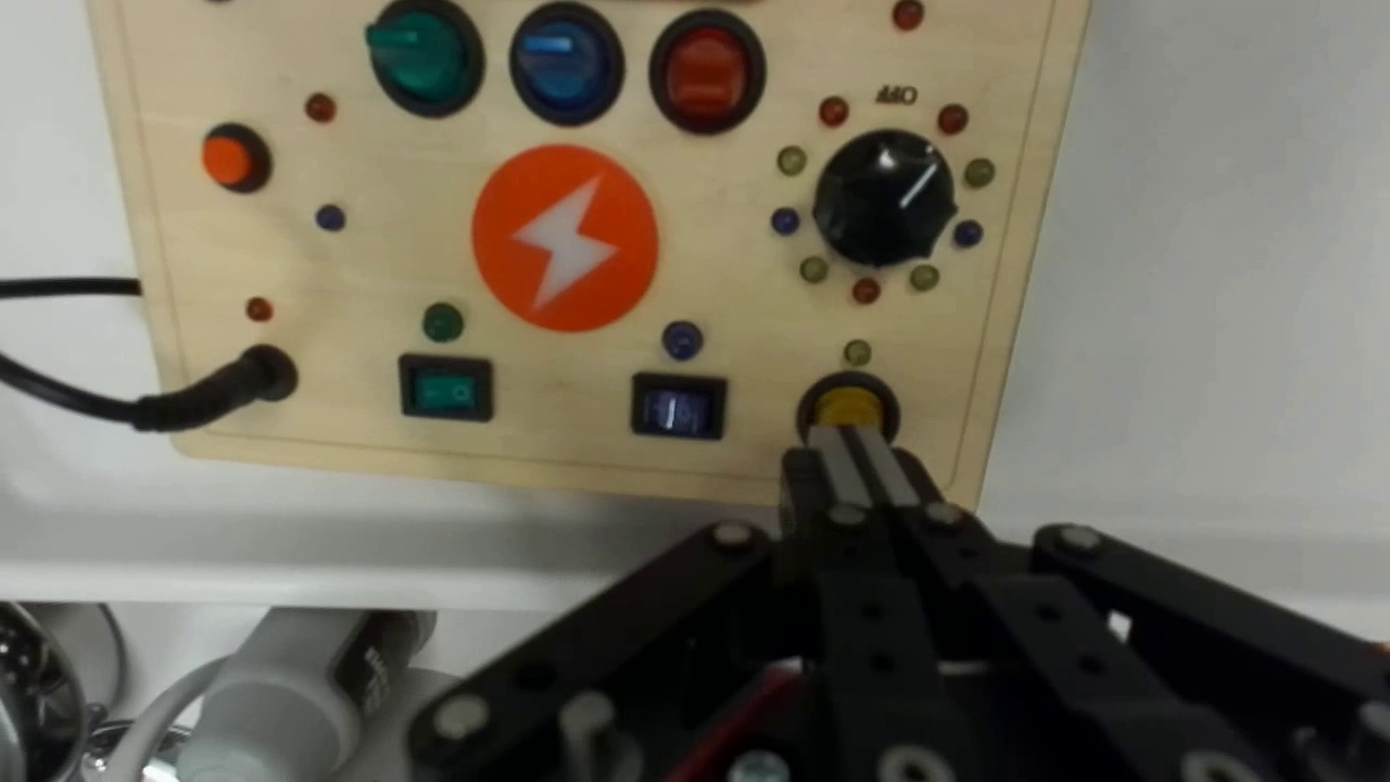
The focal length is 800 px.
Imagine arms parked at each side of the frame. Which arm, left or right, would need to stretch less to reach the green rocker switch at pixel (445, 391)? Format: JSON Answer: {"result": "left"}
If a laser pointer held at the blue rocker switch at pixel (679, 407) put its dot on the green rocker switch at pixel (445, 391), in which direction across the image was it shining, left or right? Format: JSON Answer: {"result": "left"}
